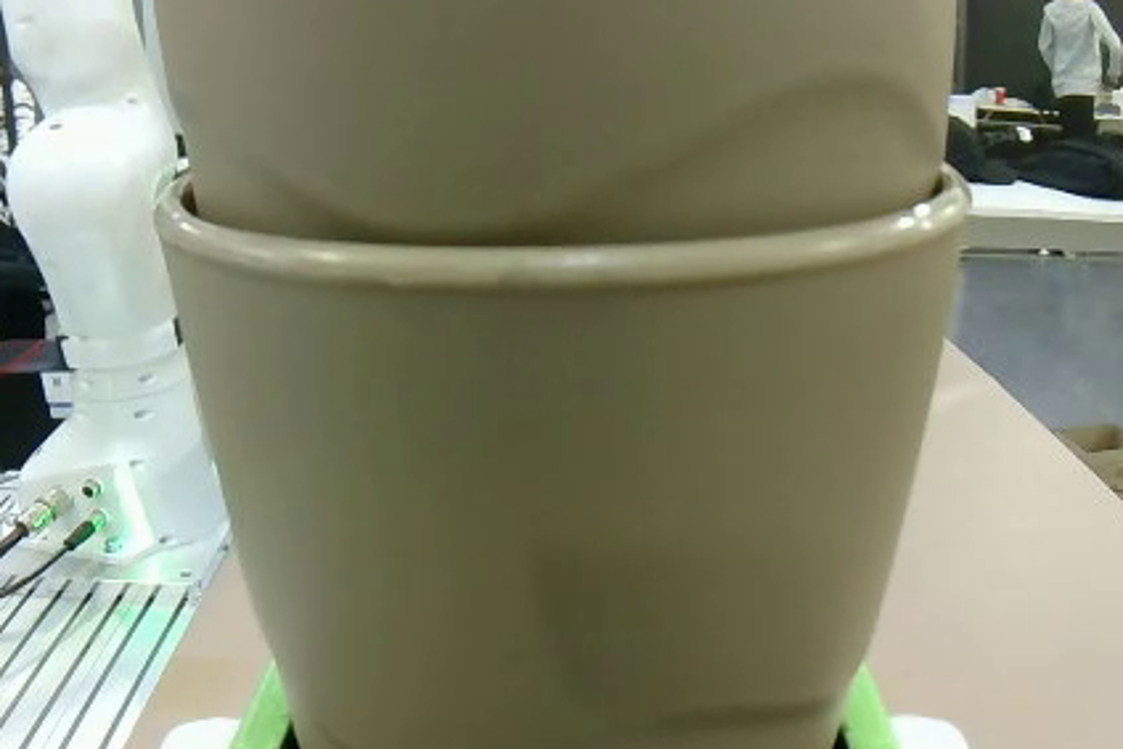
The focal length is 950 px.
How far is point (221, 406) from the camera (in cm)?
7.5
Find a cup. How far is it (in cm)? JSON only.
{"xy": [565, 501], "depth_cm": 6.7}
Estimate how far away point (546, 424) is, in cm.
6.4
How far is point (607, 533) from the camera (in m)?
0.068
